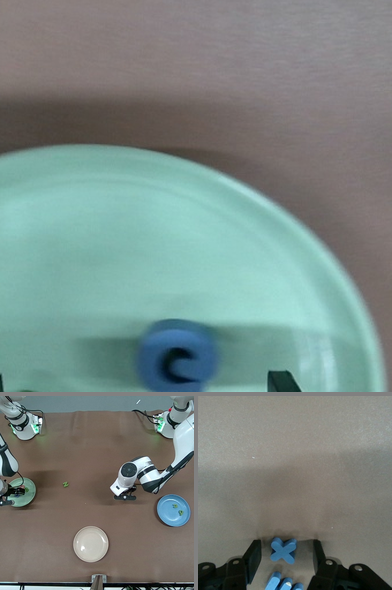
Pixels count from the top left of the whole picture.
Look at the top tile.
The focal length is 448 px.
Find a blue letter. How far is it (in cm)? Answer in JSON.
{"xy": [177, 358], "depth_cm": 16.9}
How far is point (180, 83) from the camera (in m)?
0.151
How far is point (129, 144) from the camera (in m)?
0.157
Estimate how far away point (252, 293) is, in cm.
16.5
